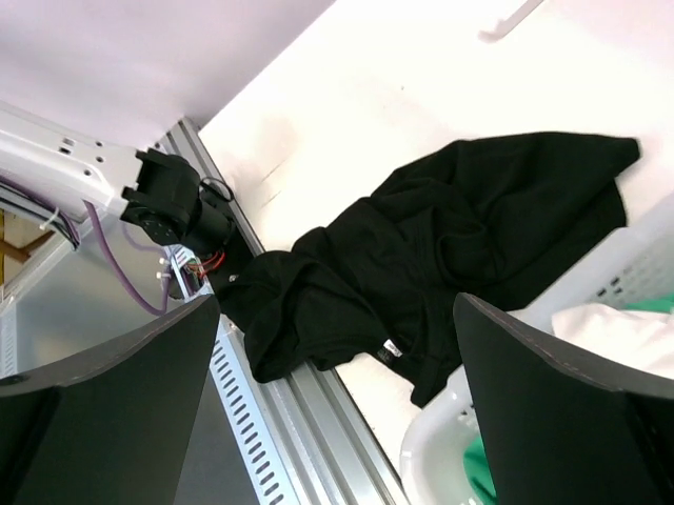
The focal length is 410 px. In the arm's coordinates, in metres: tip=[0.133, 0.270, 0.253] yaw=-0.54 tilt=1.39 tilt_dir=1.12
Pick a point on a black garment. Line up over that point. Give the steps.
Black garment: pixel (488, 218)
Spot straight below the gripper: (468, 400)
Gap right in the image ≈ 0.046 m
Gap up in the image ≈ 0.147 m
Image right, in the arm's axes = (cos(yaw), sin(yaw)) = (cos(-0.54), sin(-0.54)) = (0.858, -0.514)
Image up, in the arm's axes = (-sin(yaw), cos(yaw)) = (0.514, 0.858)
Move = gap right × image right + gap up × image up = 0.046 × (0.858, -0.514) + 0.147 × (0.514, 0.858) = (0.115, 0.102) m
Goal = tip + move = (0.133, 0.270) + (0.115, 0.102) = (0.248, 0.372) m
Length of the move = √(0.115² + 0.102²) = 0.154 m
Lined up to begin with (within 0.02 m)? 0.154 ≥ 0.02, so no
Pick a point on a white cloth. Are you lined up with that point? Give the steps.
White cloth: pixel (635, 339)
Spot straight below the gripper: (468, 400)
Gap right in the image ≈ 0.107 m
Gap up in the image ≈ 0.004 m
Image right, in the arm's axes = (cos(yaw), sin(yaw)) = (cos(-0.54), sin(-0.54)) = (0.858, -0.514)
Image up, in the arm's axes = (-sin(yaw), cos(yaw)) = (0.514, 0.858)
Move = gap right × image right + gap up × image up = 0.107 × (0.858, -0.514) + 0.004 × (0.514, 0.858) = (0.094, -0.052) m
Goal = tip + move = (0.133, 0.270) + (0.094, -0.052) = (0.227, 0.218) m
Length of the move = √(0.094² + (-0.052)²) = 0.107 m
Lined up (within 0.02 m)? 0.107 ≥ 0.02, so no
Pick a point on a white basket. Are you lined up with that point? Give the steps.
White basket: pixel (628, 268)
Spot straight below the gripper: (468, 400)
Gap right in the image ≈ 0.121 m
Gap up in the image ≈ 0.053 m
Image right, in the arm's axes = (cos(yaw), sin(yaw)) = (cos(-0.54), sin(-0.54)) = (0.858, -0.514)
Image up, in the arm's axes = (-sin(yaw), cos(yaw)) = (0.514, 0.858)
Move = gap right × image right + gap up × image up = 0.121 × (0.858, -0.514) + 0.053 × (0.514, 0.858) = (0.131, -0.017) m
Goal = tip + move = (0.133, 0.270) + (0.131, -0.017) = (0.264, 0.253) m
Length of the move = √(0.131² + (-0.017)²) = 0.132 m
Lined up (within 0.02 m)? 0.132 ≥ 0.02, so no
